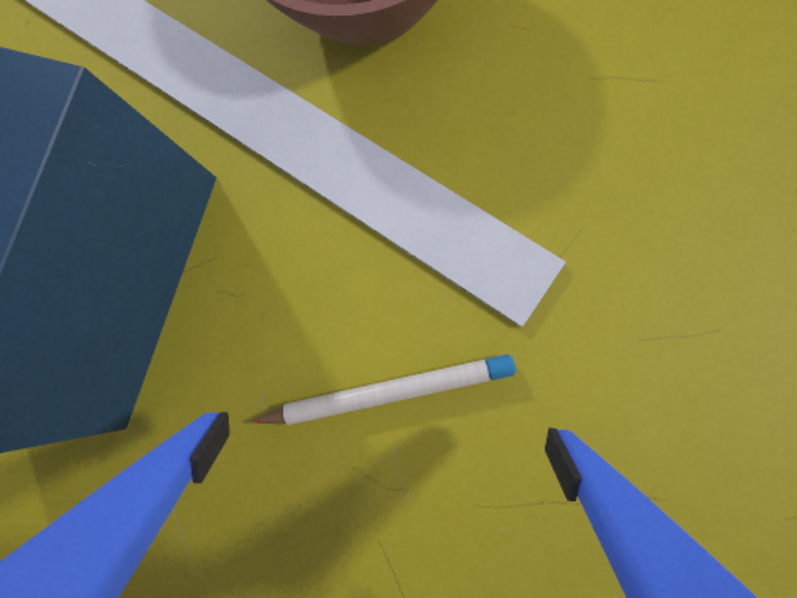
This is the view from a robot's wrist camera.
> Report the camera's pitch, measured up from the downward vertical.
10 deg
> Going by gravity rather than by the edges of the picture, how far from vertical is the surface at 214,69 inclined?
90 deg
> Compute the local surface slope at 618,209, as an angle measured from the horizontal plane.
0 deg
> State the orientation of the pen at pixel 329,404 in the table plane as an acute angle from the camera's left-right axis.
12 deg
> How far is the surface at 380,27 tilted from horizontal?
66 deg
